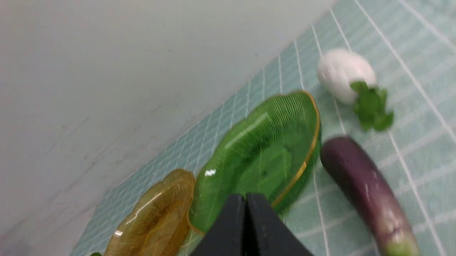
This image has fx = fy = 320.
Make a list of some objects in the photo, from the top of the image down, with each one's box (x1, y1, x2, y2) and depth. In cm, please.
1. green bowl: [189, 91, 321, 234]; 52.7 cm
2. purple eggplant: [321, 137, 419, 256]; 29.7 cm
3. brown bowl: [104, 169, 195, 256]; 65.0 cm

